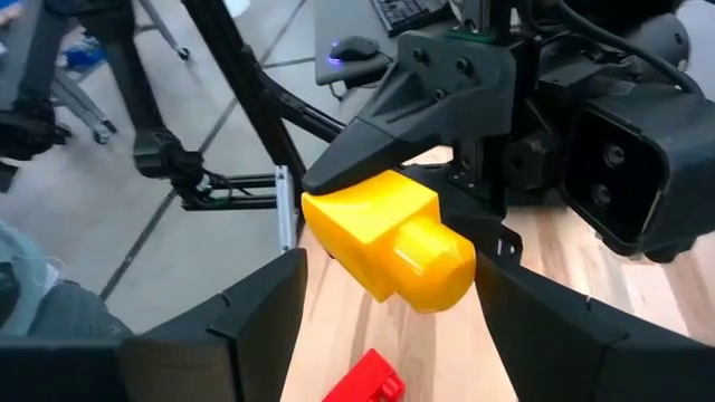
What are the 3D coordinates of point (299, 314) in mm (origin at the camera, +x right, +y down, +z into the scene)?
(-15, 30, 98)

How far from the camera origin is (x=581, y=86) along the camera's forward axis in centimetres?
13.9

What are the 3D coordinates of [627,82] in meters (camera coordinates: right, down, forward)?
(0.107, -0.048, 0.142)

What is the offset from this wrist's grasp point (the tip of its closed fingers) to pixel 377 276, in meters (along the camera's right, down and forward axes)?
(-0.005, 0.004, 0.002)

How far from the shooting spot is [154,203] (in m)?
2.267

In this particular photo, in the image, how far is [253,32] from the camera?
3.822m

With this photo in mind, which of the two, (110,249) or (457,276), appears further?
(110,249)

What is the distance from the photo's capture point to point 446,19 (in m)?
0.834

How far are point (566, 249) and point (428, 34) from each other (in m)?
0.436

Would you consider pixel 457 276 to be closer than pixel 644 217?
Yes

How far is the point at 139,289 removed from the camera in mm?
1811

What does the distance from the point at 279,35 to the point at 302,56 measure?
0.688 m

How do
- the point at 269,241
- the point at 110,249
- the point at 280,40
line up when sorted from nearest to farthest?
the point at 269,241 → the point at 110,249 → the point at 280,40

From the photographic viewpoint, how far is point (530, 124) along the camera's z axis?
15.1cm

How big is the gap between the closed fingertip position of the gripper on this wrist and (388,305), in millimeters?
404

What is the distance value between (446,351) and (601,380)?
41.0 centimetres

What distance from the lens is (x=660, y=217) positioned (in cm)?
12.0

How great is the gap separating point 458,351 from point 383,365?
9.3 cm

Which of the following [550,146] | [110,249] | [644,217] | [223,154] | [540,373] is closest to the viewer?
[540,373]

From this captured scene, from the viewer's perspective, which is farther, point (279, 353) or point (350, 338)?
point (350, 338)

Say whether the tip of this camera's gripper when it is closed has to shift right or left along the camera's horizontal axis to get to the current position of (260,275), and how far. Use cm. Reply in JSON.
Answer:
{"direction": "left", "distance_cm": 3.3}

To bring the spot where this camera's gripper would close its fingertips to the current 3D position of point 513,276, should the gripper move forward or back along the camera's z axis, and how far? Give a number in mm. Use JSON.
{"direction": "back", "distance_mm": 24}

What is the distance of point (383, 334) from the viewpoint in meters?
0.467

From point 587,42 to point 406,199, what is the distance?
0.118 metres

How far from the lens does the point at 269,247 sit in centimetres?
176.5

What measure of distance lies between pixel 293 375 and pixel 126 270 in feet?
6.122

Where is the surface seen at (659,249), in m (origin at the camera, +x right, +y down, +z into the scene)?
(0.110, 0.017, 0.131)
